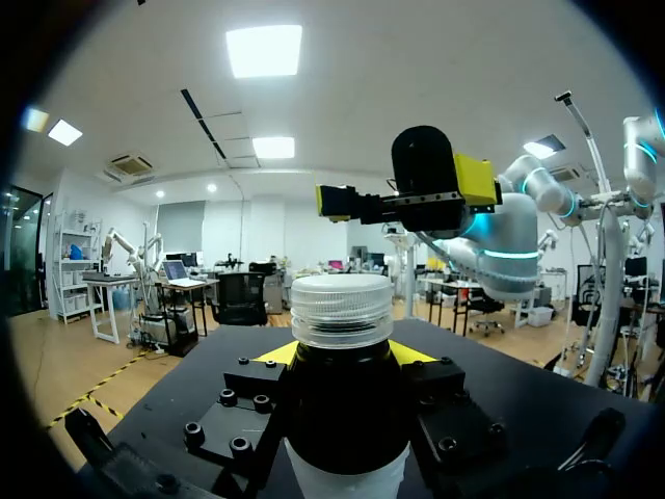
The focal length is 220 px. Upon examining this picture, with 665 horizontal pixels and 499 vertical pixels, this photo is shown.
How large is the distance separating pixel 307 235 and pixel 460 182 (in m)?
3.688

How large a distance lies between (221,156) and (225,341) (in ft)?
8.324

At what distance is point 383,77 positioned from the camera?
124.1cm

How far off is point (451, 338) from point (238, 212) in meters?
3.699

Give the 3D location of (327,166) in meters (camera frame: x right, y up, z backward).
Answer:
(-0.149, 1.209, -2.842)

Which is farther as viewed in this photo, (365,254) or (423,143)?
(365,254)

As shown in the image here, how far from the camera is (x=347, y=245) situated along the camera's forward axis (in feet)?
12.832

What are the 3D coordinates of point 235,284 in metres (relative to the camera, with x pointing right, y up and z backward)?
(-0.802, -0.225, -1.570)

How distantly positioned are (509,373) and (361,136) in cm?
239.7

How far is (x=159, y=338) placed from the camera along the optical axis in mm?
1451

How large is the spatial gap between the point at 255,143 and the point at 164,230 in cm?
255.8

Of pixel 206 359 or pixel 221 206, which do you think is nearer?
pixel 206 359

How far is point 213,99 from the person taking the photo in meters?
1.259

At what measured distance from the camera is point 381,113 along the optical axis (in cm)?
172.3

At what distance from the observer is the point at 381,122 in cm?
186.6

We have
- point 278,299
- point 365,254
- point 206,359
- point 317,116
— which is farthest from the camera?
point 365,254

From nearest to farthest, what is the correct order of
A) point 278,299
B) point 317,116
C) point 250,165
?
point 317,116, point 250,165, point 278,299

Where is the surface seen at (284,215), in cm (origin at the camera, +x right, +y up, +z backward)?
(-92.9, 67.5, -363.6)

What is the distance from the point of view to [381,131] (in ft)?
6.671

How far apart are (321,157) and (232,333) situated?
249.3 cm

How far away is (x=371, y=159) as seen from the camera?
264.9cm

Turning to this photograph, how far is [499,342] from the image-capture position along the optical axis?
85.57 inches

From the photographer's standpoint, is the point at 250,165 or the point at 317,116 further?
the point at 250,165
